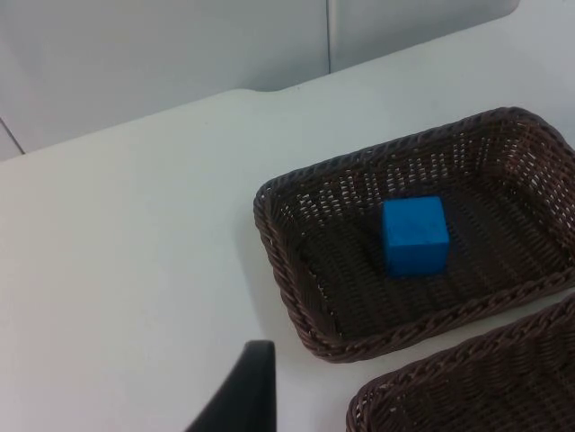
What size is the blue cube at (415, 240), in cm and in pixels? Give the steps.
Physical size ≈ 7.0 cm
Endpoints: (412, 198), (419, 275)
Apparent size = √((419 - 412)² + (275 - 198)²) = 77 px
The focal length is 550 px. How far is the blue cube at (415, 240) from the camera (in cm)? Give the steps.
Depth = focal length · physical size / apparent size = 550 · 7.0 / 77 = 50.0 cm
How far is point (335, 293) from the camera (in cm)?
49.7
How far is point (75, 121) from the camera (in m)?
0.65
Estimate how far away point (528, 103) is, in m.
0.64
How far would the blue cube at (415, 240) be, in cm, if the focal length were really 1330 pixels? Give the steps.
Depth = focal length · physical size / apparent size = 1330 · 7.0 / 77 = 120.9 cm
